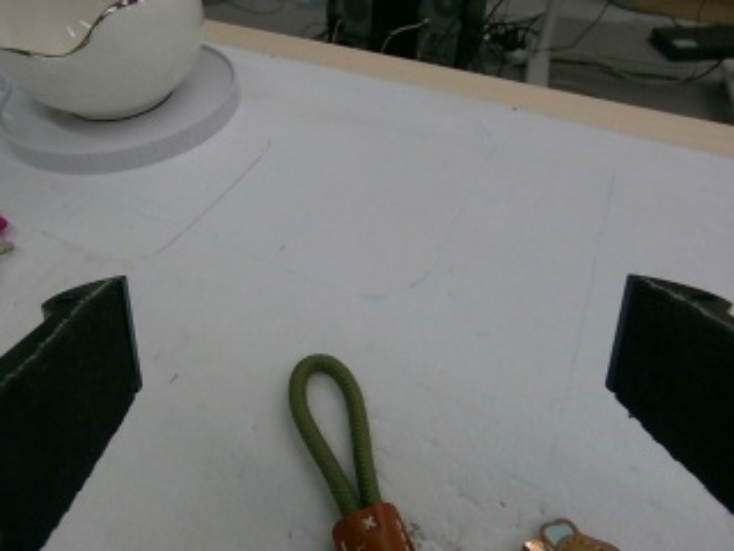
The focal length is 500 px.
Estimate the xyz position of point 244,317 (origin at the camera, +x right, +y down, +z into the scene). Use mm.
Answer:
(-57, 20, 227)

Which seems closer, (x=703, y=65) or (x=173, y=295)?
(x=173, y=295)

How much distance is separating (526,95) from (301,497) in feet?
1.111

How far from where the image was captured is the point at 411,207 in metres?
0.283

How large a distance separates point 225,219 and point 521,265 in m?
0.158

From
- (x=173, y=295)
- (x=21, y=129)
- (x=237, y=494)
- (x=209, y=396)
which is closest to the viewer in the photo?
(x=237, y=494)

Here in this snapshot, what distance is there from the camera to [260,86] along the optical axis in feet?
1.224

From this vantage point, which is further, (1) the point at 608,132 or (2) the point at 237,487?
(1) the point at 608,132

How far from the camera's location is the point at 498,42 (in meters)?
1.842

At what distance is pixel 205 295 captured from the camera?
235 millimetres

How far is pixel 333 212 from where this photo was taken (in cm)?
27.8

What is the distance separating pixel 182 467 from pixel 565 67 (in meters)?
1.941

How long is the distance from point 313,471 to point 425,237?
135mm

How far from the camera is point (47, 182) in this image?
290mm

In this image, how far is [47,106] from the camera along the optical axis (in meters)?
0.323

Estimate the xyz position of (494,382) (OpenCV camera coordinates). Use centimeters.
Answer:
(5.2, 4.4, 21.1)

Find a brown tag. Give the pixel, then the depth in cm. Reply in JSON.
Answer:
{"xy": [372, 529], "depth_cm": 15.8}

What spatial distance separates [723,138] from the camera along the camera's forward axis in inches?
13.77
